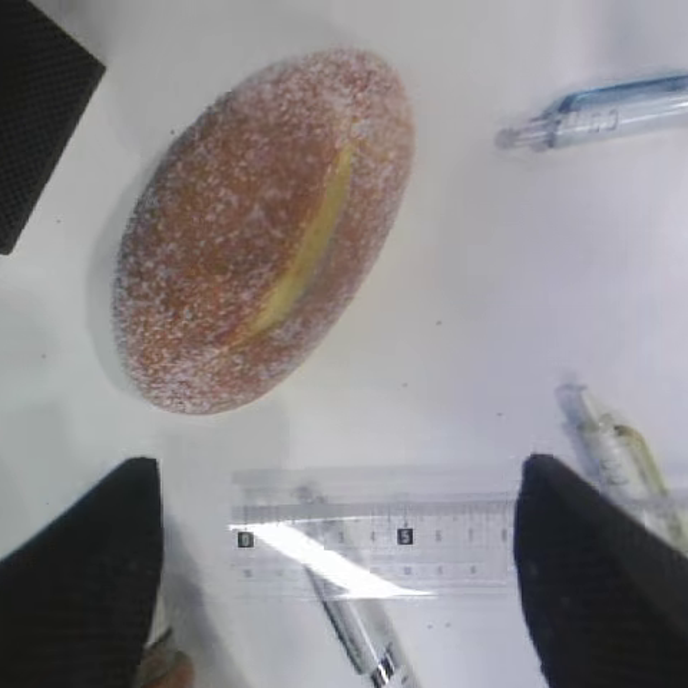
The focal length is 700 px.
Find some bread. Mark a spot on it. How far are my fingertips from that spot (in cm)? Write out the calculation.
Where the fingertips would meet: at (338, 506), depth ≈ 12.0 cm
Bread: at (264, 214), depth ≈ 16.8 cm
Ahead = object depth - fingertip depth = 16.8 - 12.0 = 4.8 cm
Right of the fingertips ≈ -1.7 cm
Down from the fingertips ≈ -5.7 cm
Straight-line distance = sqrt(ahead^2 + right^2 + down^2) = sqrt(4.8^2 + (-1.7)^2 + (-5.7)^2) = 7.6 cm
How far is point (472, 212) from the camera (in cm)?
22.5
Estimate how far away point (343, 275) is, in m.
0.173
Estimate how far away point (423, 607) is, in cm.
22.7
